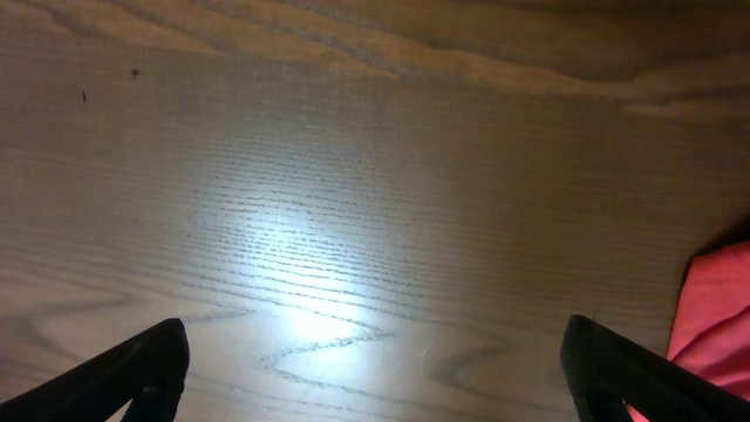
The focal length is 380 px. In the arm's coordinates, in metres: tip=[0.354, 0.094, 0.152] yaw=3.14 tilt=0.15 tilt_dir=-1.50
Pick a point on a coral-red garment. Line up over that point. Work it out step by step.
Coral-red garment: at (709, 340)
Spot straight below the gripper: (375, 193)
Error right in the picture ~ 0.241 m
Error up in the picture ~ -0.104 m
Picture right, in the arm's axes = (cos(yaw), sin(yaw)) = (cos(3.14), sin(3.14)) = (-1.000, 0.002)
Picture up, in the arm's axes = (-sin(yaw), cos(yaw)) = (-0.002, -1.000)
Move = error right * picture right + error up * picture up = 0.241 * (-1.000, 0.002) + (-0.104) * (-0.002, -1.000) = (-0.241, 0.104) m
New position = tip + move = (0.354, 0.094) + (-0.241, 0.104) = (0.113, 0.198) m
Distance to move = sqrt((-0.241)**2 + 0.104**2) = 0.262 m
Already lined up (within 0.02 m)? 0.262 >= 0.02, so no
